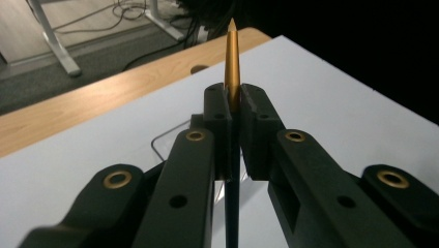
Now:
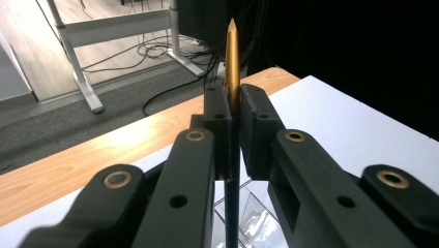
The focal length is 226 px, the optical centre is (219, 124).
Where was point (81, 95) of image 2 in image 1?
[54, 58]
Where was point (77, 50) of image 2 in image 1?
[45, 7]
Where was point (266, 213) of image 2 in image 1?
hidden
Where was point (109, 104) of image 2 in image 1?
[86, 68]
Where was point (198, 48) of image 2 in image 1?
[177, 10]
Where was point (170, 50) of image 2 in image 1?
[148, 11]
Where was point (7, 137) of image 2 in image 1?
out of view
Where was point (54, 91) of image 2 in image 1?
[23, 52]
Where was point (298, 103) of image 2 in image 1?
[268, 60]
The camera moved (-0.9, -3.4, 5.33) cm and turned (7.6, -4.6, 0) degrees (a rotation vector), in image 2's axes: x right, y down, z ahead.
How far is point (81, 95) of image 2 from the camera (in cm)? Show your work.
Match in image 1: (54, 58)
Lens distortion: small
With the camera's turn undone = (54, 58) rotated by (-7.6, 4.6, 0) degrees = (84, 92)
Shift in x = 84 - 81 = 3 px, too small to triangulate
Depth: about 144.9 cm
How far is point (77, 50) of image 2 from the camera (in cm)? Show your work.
Match in image 1: (45, 7)
Lens distortion: small
With the camera's turn undone = (45, 7) rotated by (-7.6, 4.6, 0) degrees = (81, 48)
Shift in x = 81 - 77 = 4 px, too small to triangulate
Depth: about 186.7 cm
